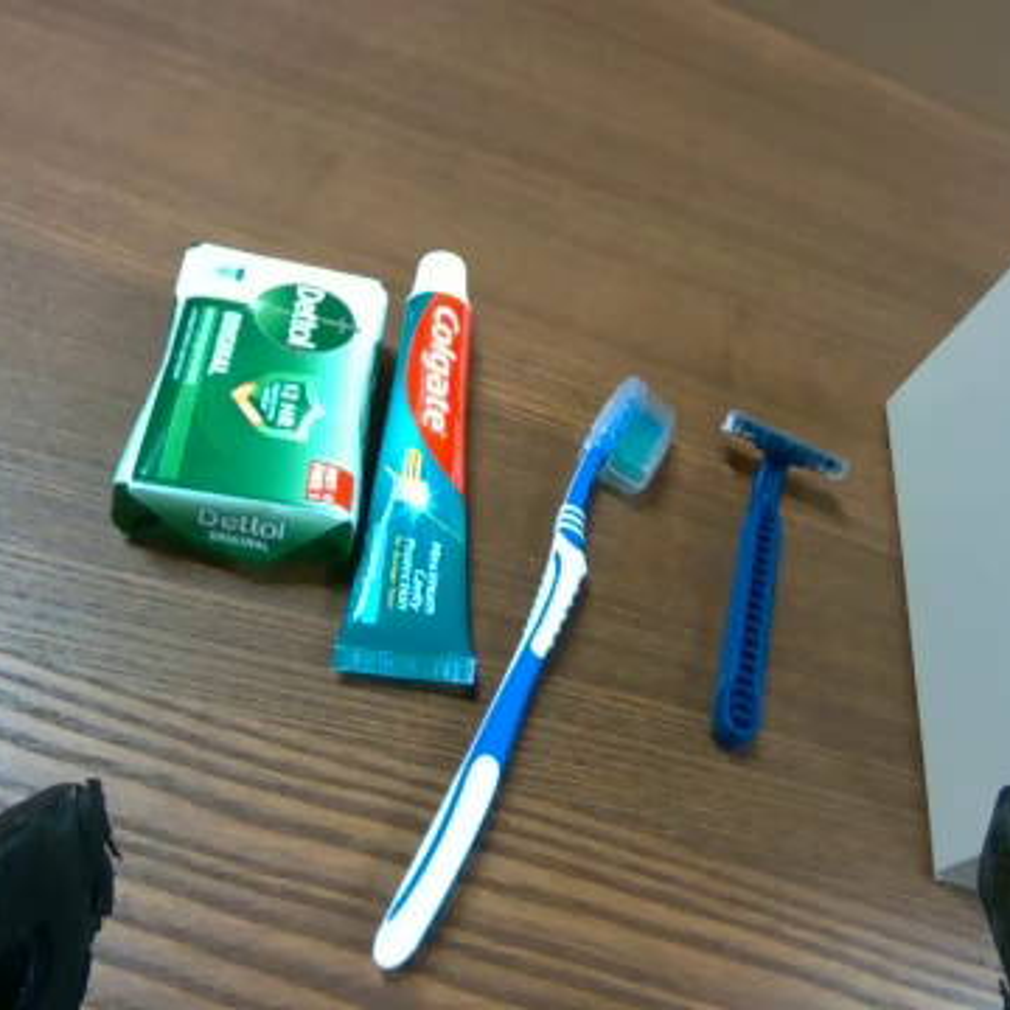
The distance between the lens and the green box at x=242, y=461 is 0.216m.
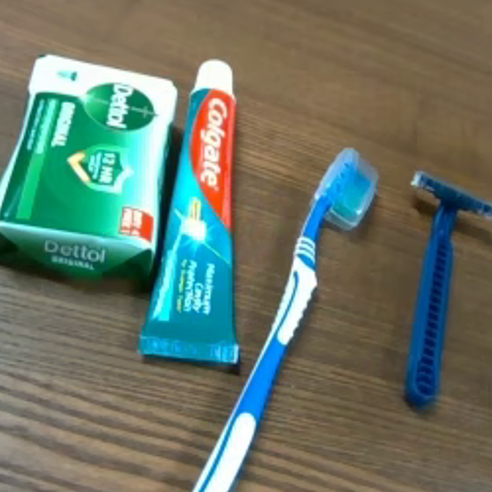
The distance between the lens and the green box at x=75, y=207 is 0.216m.
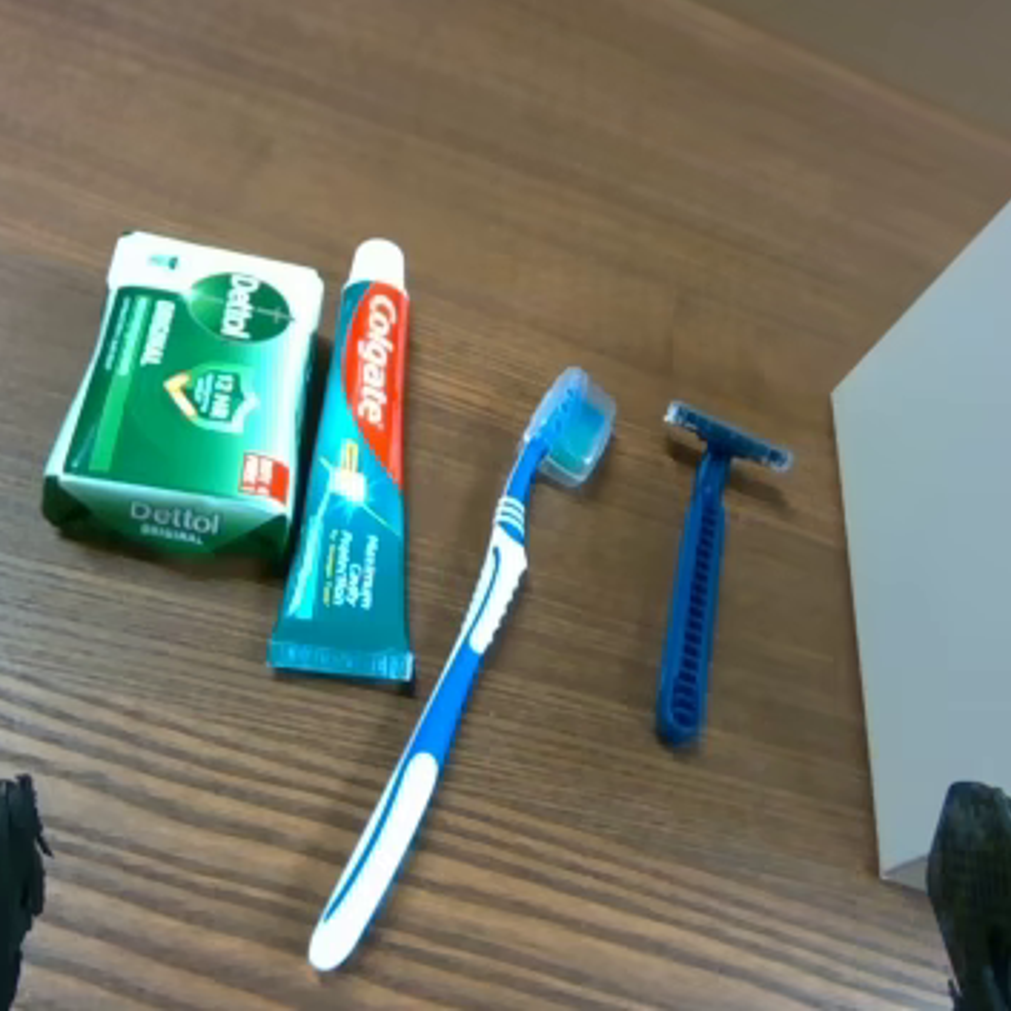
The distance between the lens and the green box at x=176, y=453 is 0.216m.
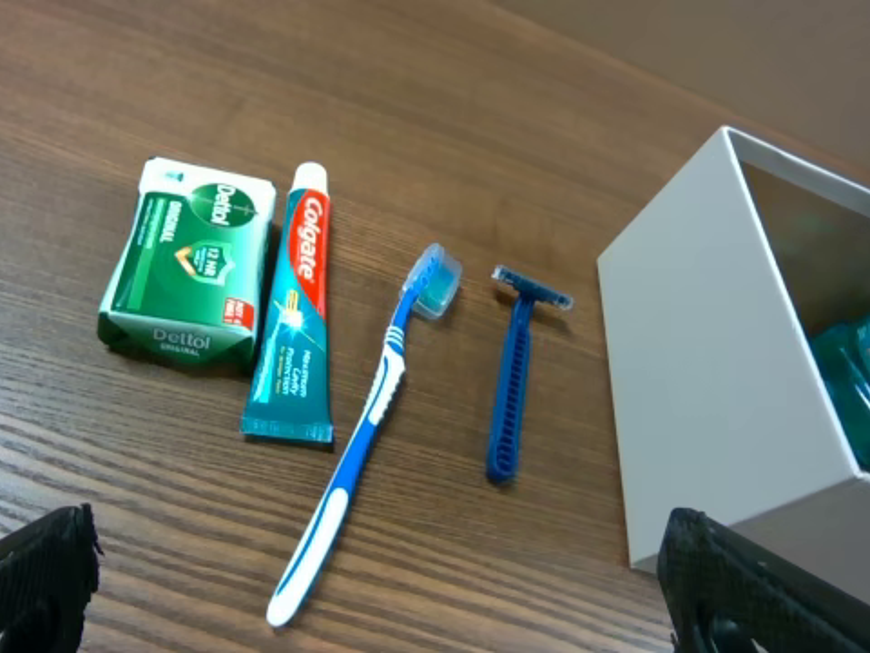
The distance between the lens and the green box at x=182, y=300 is 0.215m.
